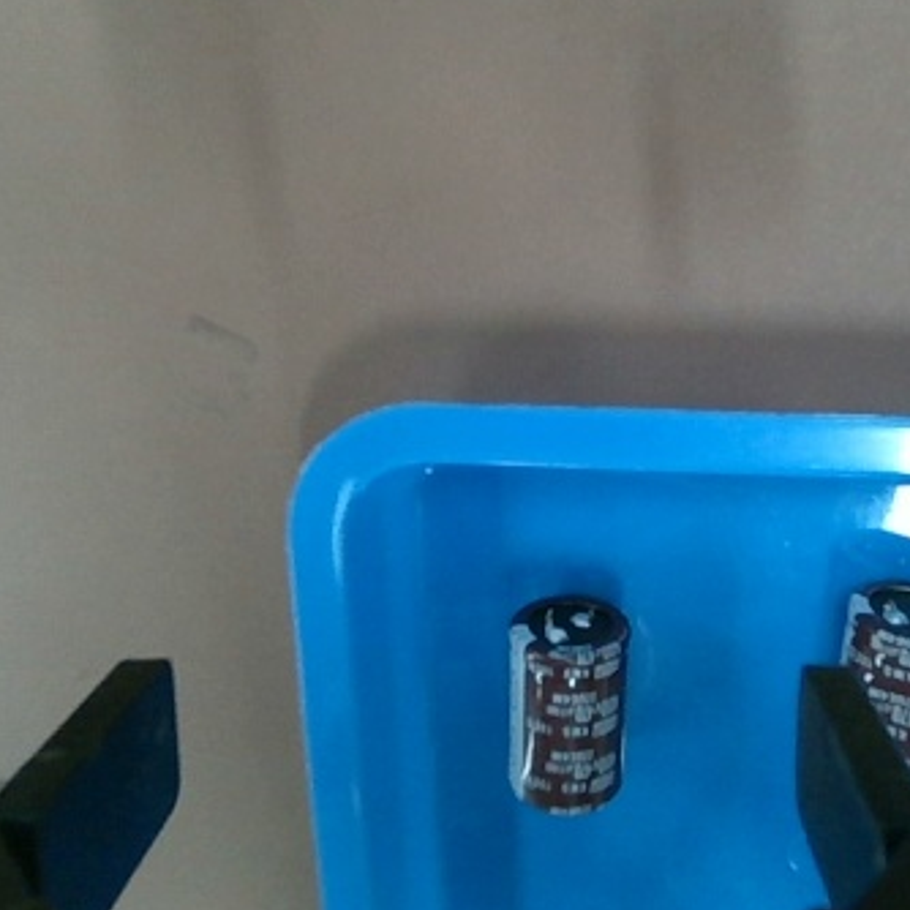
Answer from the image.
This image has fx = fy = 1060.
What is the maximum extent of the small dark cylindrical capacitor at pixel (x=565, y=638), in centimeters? I make the small dark cylindrical capacitor at pixel (x=565, y=638) about 5.2 cm.
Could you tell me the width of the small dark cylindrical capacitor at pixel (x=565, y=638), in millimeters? That'd be about 27 mm.
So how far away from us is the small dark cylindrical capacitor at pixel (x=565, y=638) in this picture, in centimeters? 25.6 cm.
